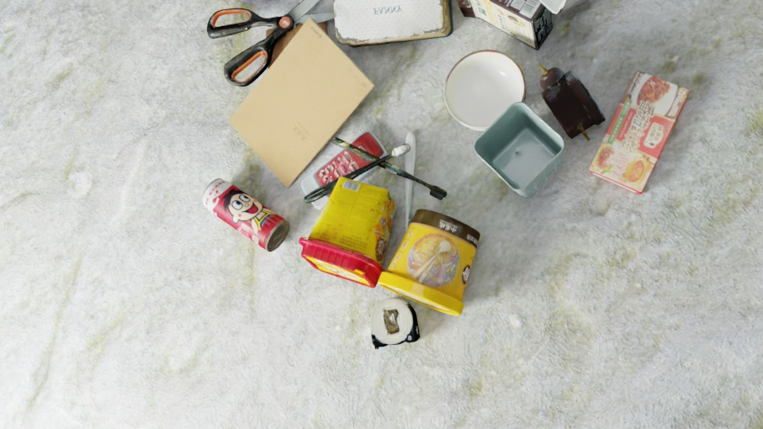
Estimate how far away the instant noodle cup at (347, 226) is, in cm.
107.6
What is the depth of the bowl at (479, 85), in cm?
107.7
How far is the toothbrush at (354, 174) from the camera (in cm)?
110.5
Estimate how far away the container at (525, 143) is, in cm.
102.6
